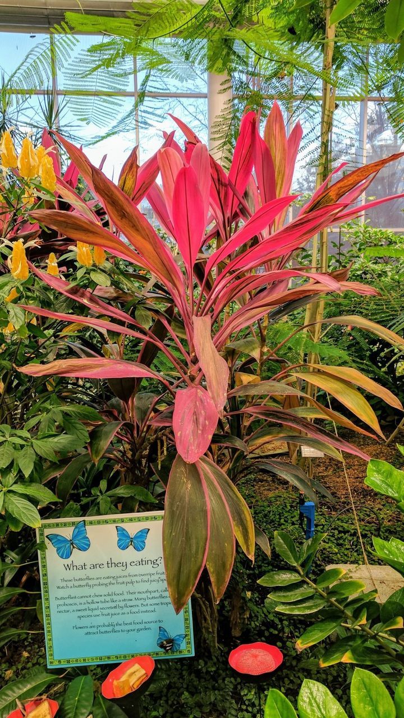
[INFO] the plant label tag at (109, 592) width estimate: 0.3 meters.
